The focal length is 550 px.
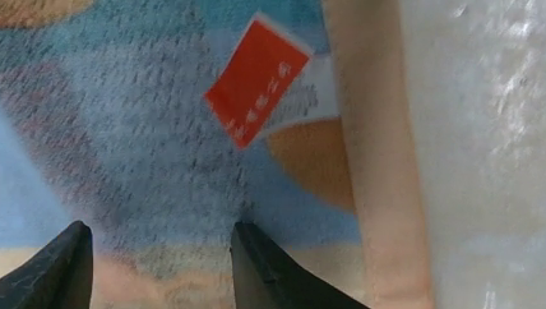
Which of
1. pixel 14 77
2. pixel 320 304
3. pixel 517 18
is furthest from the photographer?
pixel 14 77

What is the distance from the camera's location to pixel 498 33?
124mm

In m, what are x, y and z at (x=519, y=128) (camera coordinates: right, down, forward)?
(0.054, -0.006, 0.133)

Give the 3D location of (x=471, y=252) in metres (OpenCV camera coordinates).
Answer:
(0.049, 0.025, 0.148)

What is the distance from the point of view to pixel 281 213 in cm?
15.1

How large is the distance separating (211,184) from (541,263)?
0.276ft

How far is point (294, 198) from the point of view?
14.9 cm

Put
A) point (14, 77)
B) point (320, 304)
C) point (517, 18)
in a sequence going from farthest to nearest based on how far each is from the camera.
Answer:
point (14, 77) > point (517, 18) > point (320, 304)

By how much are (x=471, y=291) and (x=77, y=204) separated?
112mm

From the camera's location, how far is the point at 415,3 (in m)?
0.12

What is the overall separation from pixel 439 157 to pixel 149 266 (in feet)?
0.29

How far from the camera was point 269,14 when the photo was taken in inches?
5.04

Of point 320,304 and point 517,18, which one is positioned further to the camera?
point 517,18

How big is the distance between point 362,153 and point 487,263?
43 millimetres

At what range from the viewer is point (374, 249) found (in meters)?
0.15

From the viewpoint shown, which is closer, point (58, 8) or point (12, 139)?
point (58, 8)

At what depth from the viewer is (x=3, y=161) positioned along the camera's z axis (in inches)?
6.17

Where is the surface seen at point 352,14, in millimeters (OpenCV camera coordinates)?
(17, -31, 126)

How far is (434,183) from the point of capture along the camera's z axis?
141 mm

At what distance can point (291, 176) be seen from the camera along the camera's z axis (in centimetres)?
14.6

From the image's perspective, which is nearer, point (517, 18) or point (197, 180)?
point (517, 18)

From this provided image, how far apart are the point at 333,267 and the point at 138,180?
5.9cm

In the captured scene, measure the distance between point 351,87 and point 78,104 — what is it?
0.235 ft
